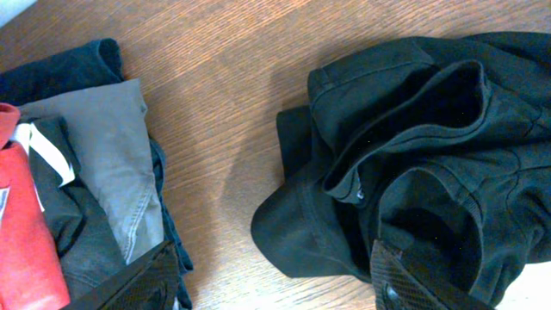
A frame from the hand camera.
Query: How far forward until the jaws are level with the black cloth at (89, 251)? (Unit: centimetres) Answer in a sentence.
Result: The approach depth from the fingertips to the black cloth at (89, 251) is about 9.2 centimeters.
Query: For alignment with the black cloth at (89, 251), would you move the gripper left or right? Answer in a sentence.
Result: Measured against the claw, the black cloth at (89, 251) lies left.
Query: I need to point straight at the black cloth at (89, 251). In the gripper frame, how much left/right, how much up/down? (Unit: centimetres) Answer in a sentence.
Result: In the end effector's frame, pointing the fingers straight at the black cloth at (89, 251) calls for a shift of 14.7 centimeters left and 9.1 centimeters down.
